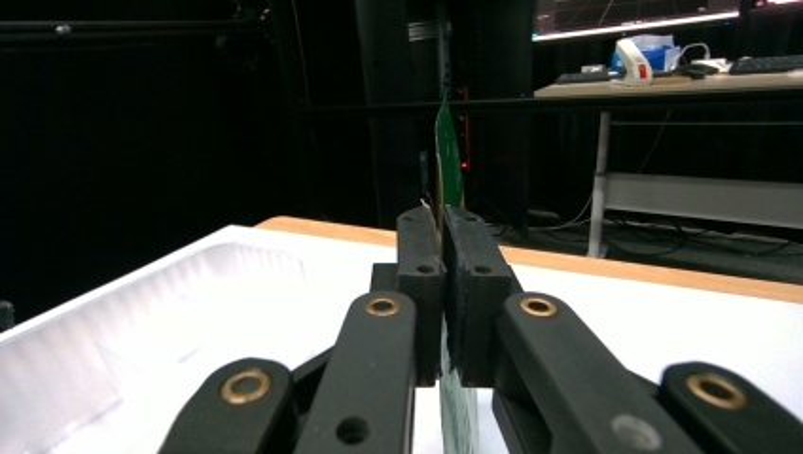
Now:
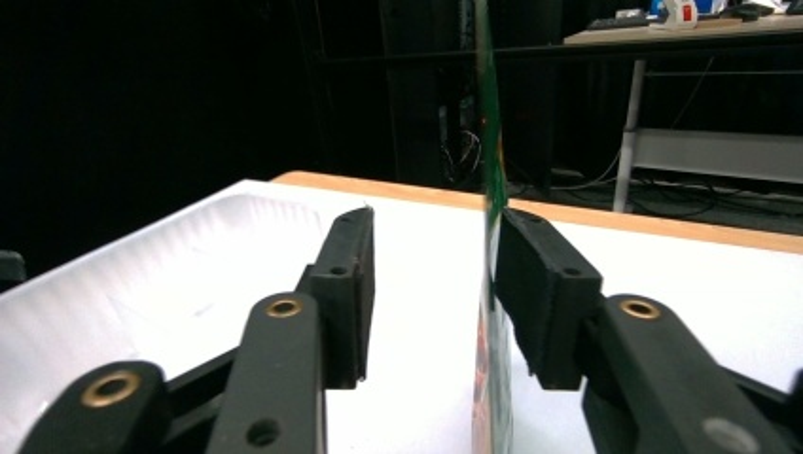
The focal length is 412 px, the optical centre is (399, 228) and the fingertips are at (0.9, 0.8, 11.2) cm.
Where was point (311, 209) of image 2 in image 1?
[295, 257]
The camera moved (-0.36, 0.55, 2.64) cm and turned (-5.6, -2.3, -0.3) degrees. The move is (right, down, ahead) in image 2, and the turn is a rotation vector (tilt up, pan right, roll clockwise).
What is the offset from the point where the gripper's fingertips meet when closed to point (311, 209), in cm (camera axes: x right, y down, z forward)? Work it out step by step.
In image 1: (295, 257)
Lens distortion: small
Corrected for the turn = (295, 257) rotated by (5.6, 2.3, 0.3) degrees = (313, 216)
Shift in y = 216 - 209 = 7 px, too small to triangulate
Estimated depth ~ 34.9 cm
Right of the camera = (x - centre x) * depth / focal length = (311 - 399) * 34.9 / 412 = -7.5 cm
Down from the camera = (y - centre y) * depth / focal length = (209 - 228) * 34.9 / 412 = -1.6 cm
Offset = (right, down, depth) - fingertips = (-7.5, -1.6, 34.9) - (0.9, 0.8, 11.2) = (-8.4, -2.4, 23.7) cm
Would the fingertips close on that exact spot? no
